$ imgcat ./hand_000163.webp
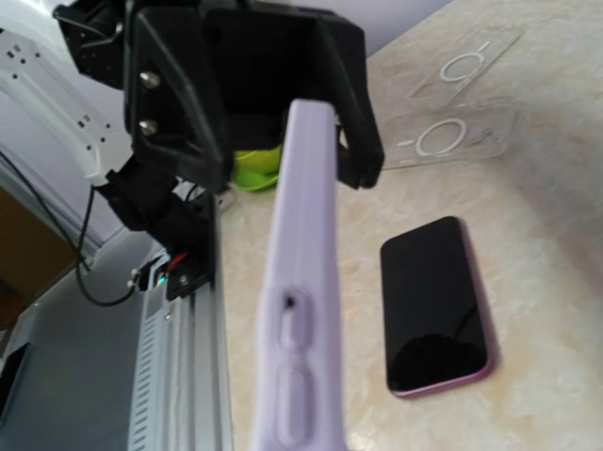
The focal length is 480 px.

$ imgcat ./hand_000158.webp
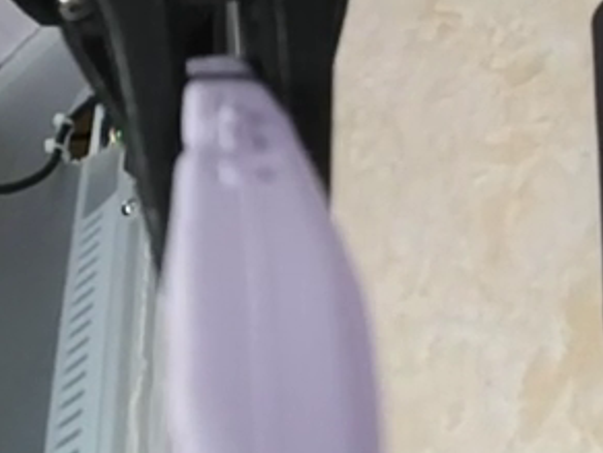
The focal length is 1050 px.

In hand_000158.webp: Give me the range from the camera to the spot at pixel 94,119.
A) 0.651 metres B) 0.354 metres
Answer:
A
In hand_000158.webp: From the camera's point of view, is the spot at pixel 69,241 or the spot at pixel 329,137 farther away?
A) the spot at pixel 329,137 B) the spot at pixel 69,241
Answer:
B
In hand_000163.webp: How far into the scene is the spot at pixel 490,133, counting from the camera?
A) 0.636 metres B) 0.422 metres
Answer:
B
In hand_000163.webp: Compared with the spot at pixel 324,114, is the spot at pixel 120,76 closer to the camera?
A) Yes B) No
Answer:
B
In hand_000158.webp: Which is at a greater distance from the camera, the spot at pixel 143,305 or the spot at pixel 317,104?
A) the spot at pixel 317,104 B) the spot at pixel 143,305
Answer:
B
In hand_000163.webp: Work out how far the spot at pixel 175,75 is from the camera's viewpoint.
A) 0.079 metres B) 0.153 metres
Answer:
B
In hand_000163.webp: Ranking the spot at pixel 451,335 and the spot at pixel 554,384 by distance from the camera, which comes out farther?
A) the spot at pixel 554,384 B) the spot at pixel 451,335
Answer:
B
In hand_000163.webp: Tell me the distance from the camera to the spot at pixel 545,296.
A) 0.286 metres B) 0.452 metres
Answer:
A
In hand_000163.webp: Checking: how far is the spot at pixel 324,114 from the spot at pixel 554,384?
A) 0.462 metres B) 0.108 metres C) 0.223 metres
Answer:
C
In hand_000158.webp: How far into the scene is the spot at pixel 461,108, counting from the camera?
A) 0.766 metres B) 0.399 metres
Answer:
B
